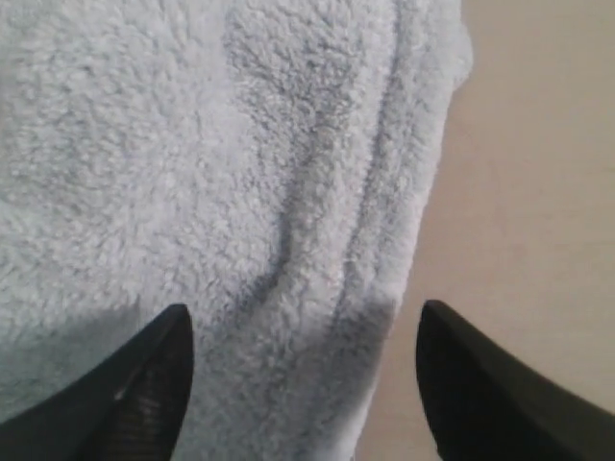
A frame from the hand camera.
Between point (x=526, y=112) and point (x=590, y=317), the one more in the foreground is point (x=590, y=317).
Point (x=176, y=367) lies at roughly 10.2cm from the camera.
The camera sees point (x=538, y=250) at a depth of 14.4cm.
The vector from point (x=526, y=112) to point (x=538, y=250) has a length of 4.6cm.
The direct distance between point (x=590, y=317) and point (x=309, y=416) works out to 8.4cm.
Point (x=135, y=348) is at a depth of 9.0cm.
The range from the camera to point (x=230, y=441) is 13.5cm.
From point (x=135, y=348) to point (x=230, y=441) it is 6.1cm.
